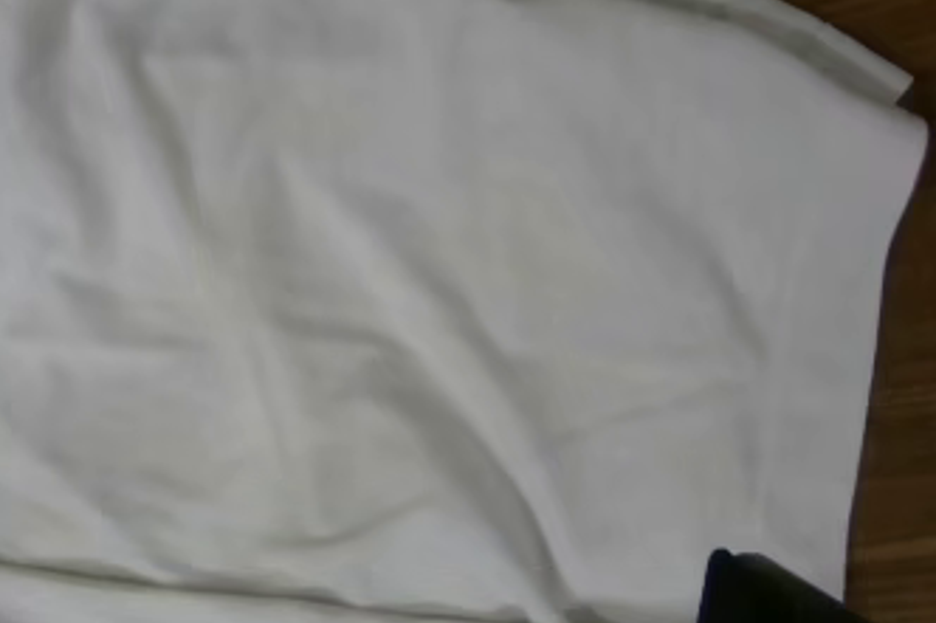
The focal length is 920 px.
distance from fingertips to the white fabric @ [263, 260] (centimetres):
21.6
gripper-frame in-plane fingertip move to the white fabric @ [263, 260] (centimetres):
left by 3.5, down by 5.7
